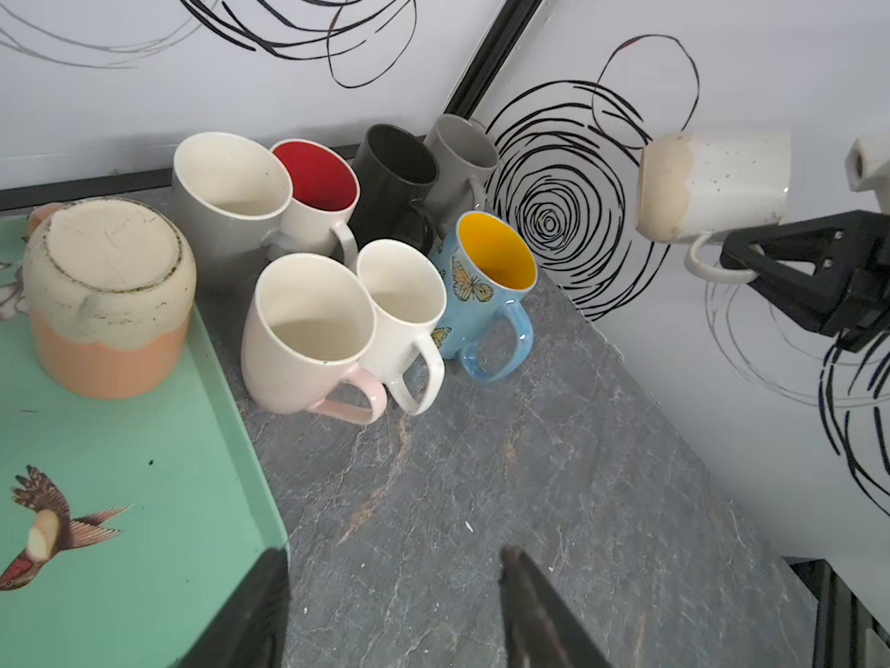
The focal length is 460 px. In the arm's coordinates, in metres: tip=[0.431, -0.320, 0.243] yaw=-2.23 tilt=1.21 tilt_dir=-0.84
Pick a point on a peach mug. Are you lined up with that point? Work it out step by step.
Peach mug: at (110, 309)
Going straight down, the gripper lands at: (220, 659)
Offset right in the picture ≈ -0.104 m
Offset up in the picture ≈ 0.134 m
Picture right, in the arm's axes = (cos(yaw), sin(yaw)) = (cos(-2.23), sin(-2.23)) = (-0.612, -0.790)
Picture up, in the arm's axes = (-sin(yaw), cos(yaw)) = (0.790, -0.612)
Move = offset right * picture right + offset up * picture up = -0.104 * (-0.612, -0.790) + 0.134 * (0.790, -0.612) = (0.170, 0.000) m
Goal = tip + move = (0.431, -0.320) + (0.170, 0.000) = (0.601, -0.320) m
Length of the move = sqrt(0.170^2 + 0.000^2) = 0.170 m
Lined up (within 0.02 m)? 0.170 >= 0.02, so no
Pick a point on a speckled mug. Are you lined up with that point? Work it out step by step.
Speckled mug: at (714, 186)
Going straight down, the gripper lands at: (220, 659)
Offset right in the picture ≈ 0.245 m
Offset up in the picture ≈ 0.248 m
Picture right, in the arm's axes = (cos(yaw), sin(yaw)) = (cos(-2.23), sin(-2.23)) = (-0.612, -0.790)
Picture up, in the arm's axes = (-sin(yaw), cos(yaw)) = (0.790, -0.612)
Move = offset right * picture right + offset up * picture up = 0.245 * (-0.612, -0.790) + 0.248 * (0.790, -0.612) = (0.046, -0.345) m
Goal = tip + move = (0.431, -0.320) + (0.046, -0.345) = (0.477, -0.665) m
Length of the move = sqrt(0.046^2 + (-0.345)^2) = 0.348 m
Lined up (within 0.02 m)? 0.348 >= 0.02, so no
